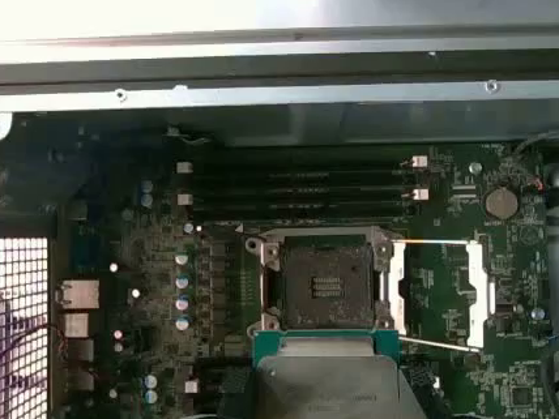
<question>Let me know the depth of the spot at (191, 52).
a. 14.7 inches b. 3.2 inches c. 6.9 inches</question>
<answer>a.</answer>
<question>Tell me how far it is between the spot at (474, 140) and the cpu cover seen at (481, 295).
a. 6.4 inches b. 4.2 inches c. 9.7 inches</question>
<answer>b.</answer>
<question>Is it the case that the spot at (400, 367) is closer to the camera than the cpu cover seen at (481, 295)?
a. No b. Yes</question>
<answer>b.</answer>
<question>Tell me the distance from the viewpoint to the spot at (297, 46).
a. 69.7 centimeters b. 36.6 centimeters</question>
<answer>b.</answer>
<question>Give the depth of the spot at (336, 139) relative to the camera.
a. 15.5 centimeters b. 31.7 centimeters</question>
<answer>b.</answer>
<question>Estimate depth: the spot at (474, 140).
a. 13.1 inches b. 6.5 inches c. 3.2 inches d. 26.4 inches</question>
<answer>a.</answer>
